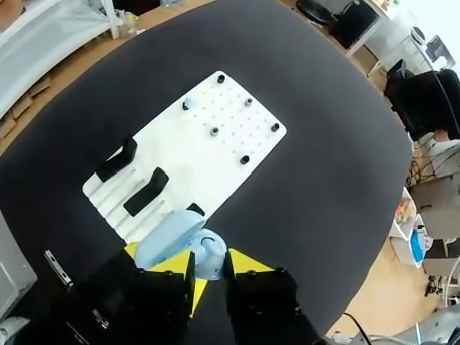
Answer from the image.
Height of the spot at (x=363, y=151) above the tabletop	0 mm.
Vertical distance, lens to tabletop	293 mm.
